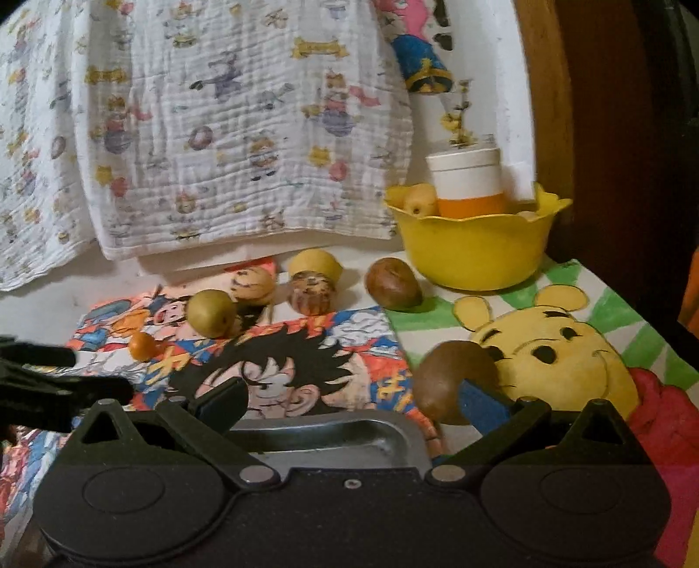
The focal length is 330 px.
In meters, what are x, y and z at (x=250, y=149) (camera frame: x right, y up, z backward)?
(-0.133, 0.198, -0.379)

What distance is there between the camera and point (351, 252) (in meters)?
0.479

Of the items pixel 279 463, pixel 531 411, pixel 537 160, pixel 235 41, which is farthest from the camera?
pixel 537 160

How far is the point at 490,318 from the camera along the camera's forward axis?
30.7 cm

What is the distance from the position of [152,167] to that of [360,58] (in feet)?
1.007

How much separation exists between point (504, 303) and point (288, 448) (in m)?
0.256

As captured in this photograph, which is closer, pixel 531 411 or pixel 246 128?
pixel 531 411

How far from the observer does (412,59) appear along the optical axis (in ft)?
1.160

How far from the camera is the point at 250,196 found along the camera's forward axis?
0.407 m

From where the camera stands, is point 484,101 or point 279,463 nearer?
point 279,463

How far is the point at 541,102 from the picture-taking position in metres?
0.313

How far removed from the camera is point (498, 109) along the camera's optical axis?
0.401m

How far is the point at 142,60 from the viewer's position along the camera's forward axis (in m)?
0.287

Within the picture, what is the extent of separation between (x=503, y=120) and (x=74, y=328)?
0.861 meters

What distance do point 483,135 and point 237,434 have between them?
1.609 feet

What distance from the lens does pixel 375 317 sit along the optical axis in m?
0.338

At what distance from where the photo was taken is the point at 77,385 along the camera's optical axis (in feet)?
0.417

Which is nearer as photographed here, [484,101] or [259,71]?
[259,71]

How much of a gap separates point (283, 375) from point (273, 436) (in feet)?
0.253

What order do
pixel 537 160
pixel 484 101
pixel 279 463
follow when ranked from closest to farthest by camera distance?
pixel 279 463, pixel 537 160, pixel 484 101

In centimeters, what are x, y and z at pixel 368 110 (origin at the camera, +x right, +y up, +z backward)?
(1.8, 23.8, -35.9)

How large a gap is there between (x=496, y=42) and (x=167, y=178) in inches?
20.51

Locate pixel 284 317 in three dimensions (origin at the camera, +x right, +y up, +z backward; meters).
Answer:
(-0.079, -0.018, -0.369)
